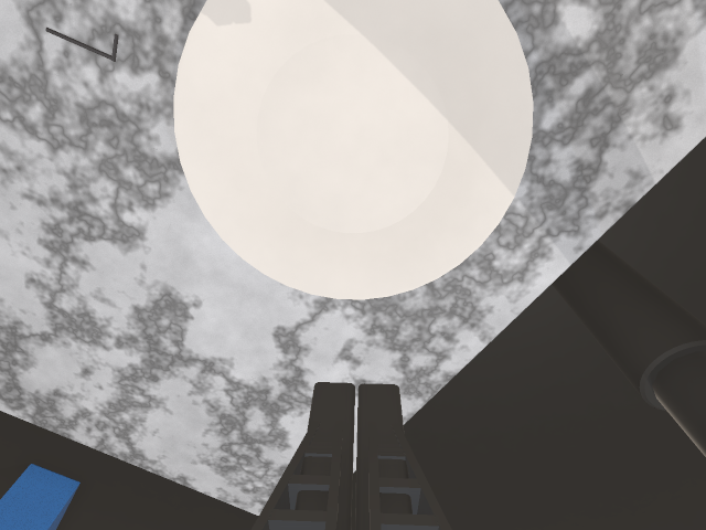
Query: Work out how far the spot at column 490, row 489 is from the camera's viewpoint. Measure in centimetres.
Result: About 159.3 cm.
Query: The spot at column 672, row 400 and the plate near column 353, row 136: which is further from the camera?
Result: The spot at column 672, row 400.
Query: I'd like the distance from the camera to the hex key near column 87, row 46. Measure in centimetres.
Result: About 28.3 cm.
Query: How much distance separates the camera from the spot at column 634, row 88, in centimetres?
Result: About 28.2 cm.
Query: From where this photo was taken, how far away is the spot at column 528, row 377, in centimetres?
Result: About 131.5 cm.
